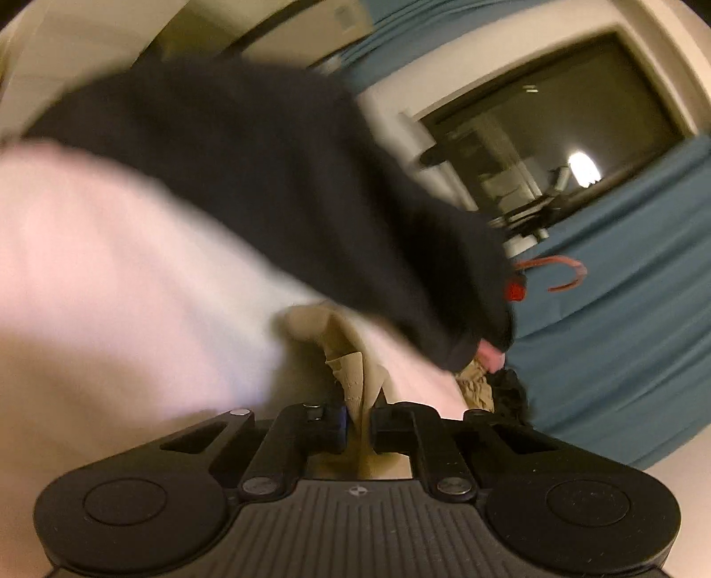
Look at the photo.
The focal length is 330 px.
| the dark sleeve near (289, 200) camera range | 23.3 centimeters |
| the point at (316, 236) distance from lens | 24.8 centimeters |
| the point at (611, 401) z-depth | 141.6 centimeters |
